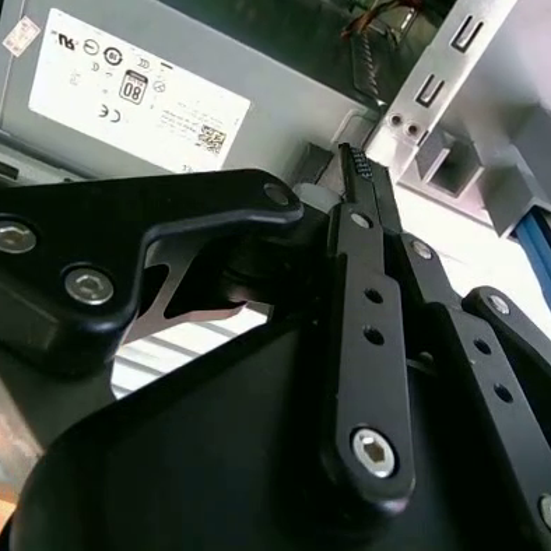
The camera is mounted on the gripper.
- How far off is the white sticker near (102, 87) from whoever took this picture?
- 8.2 in
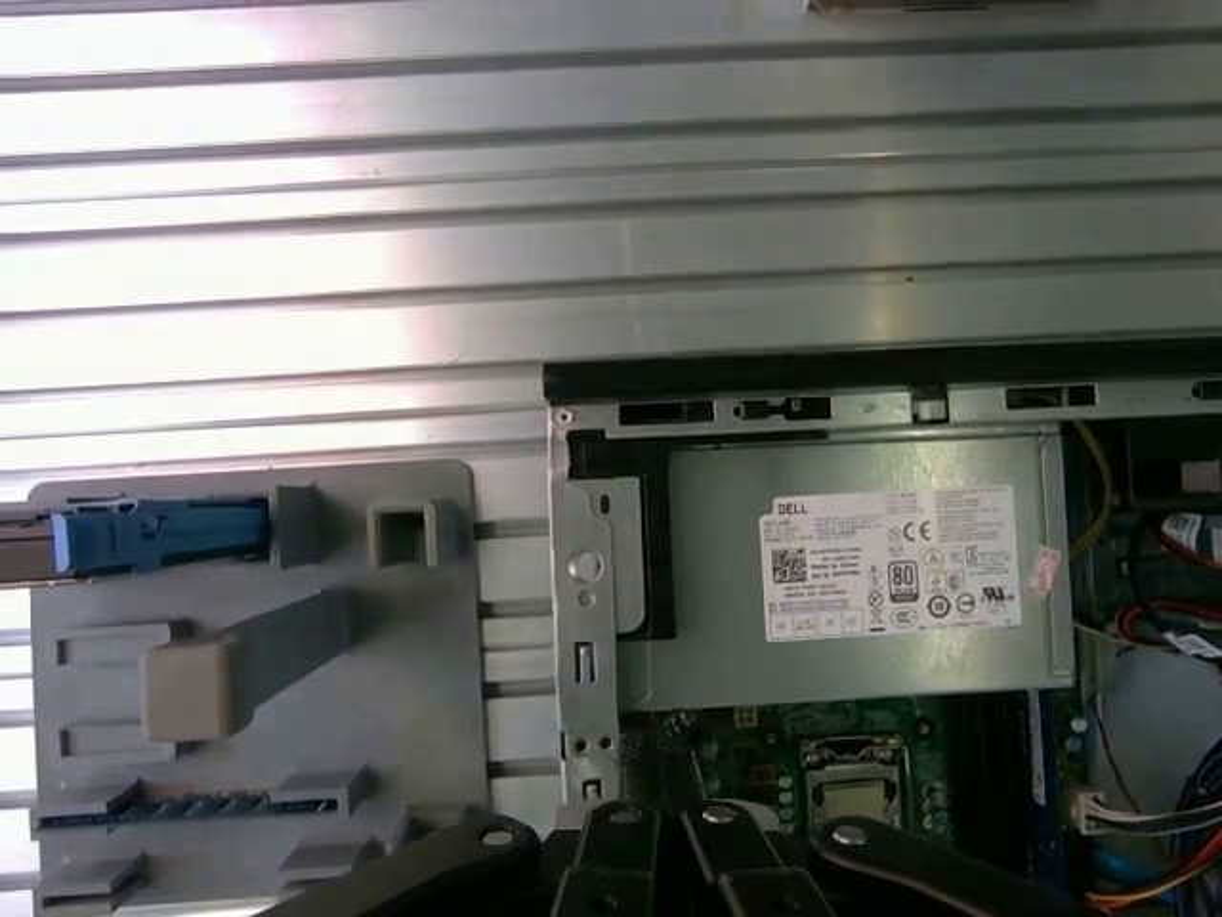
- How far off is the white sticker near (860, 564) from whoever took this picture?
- 8.8 in
